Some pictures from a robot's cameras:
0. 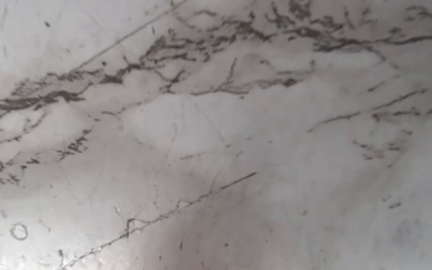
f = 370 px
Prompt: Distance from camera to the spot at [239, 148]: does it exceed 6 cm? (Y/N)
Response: Y

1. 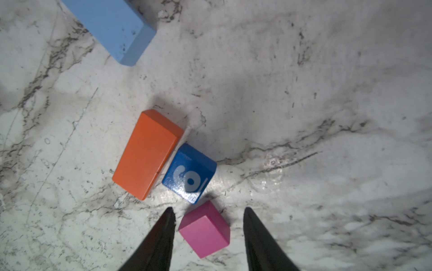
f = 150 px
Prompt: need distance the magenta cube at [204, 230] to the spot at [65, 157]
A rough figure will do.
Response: approx. 14 cm

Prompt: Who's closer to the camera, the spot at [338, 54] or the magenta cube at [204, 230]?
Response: the spot at [338, 54]

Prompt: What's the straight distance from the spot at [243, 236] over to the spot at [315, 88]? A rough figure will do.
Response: approx. 12 cm

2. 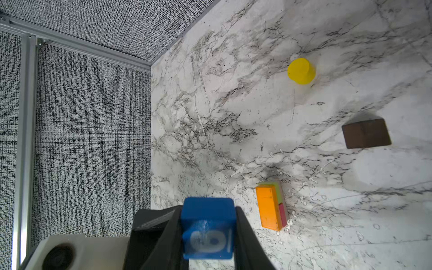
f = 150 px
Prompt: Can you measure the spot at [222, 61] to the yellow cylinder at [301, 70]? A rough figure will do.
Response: approx. 20 cm

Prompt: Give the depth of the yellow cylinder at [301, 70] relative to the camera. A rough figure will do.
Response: approx. 21 cm

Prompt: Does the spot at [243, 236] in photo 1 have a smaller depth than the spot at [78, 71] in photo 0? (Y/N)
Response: N

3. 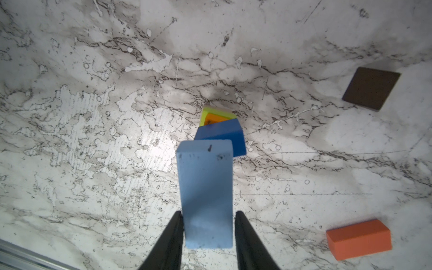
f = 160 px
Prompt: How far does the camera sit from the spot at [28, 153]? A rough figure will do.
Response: approx. 18 cm

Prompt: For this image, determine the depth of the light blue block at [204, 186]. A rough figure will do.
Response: approx. 8 cm

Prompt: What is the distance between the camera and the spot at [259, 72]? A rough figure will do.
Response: approx. 15 cm

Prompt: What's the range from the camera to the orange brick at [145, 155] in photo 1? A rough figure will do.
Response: approx. 11 cm

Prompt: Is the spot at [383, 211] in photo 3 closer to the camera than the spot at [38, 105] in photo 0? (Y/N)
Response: N

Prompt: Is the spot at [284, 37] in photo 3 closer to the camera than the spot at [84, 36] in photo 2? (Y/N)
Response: Y

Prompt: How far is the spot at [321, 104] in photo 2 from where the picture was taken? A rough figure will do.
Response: approx. 22 cm

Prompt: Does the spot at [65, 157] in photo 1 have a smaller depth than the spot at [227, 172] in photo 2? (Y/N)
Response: Y

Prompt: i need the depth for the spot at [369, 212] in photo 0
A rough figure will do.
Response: approx. 11 cm

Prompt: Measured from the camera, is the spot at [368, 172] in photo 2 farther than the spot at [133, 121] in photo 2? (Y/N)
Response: N

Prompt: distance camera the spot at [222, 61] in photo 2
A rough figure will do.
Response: approx. 37 cm

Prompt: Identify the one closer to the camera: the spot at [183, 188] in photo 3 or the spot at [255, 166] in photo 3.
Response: the spot at [183, 188] in photo 3

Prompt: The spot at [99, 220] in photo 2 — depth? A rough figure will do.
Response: approx. 61 cm

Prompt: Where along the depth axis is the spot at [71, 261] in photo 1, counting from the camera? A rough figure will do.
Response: approx. 17 cm

